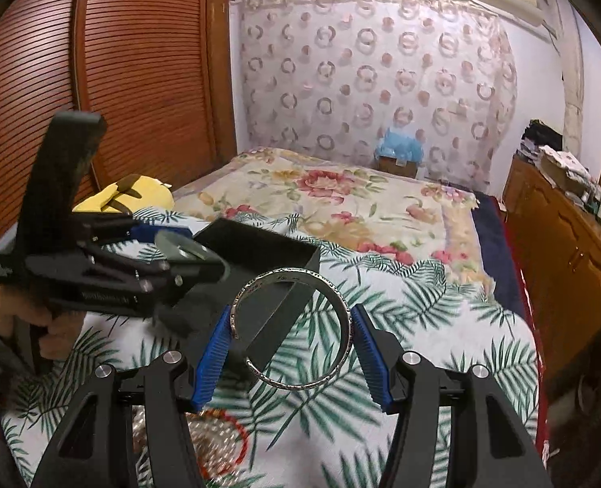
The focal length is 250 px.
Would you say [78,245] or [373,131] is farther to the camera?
[373,131]

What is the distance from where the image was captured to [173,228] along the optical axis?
0.681 ft

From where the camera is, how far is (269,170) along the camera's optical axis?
4.003 ft

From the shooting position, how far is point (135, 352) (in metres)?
0.19

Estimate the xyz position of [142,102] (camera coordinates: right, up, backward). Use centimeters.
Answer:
(-64.8, 59.6, -74.7)

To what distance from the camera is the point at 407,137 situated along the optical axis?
65.87 inches

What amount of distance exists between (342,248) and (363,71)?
1579mm

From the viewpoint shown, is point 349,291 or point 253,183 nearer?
point 349,291

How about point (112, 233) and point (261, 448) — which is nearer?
point (261, 448)

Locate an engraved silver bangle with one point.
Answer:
(291, 330)

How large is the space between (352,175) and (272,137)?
1.21 metres

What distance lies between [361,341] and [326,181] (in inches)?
44.07

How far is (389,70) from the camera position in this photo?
1.43m

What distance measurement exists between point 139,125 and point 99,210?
1.597 ft

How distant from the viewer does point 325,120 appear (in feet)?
6.09

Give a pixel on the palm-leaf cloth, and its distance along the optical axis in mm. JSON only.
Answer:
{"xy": [434, 318], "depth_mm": 223}

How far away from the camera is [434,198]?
1039mm

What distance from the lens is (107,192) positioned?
558mm

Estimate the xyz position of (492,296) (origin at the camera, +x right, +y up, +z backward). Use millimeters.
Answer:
(577, -153, -566)
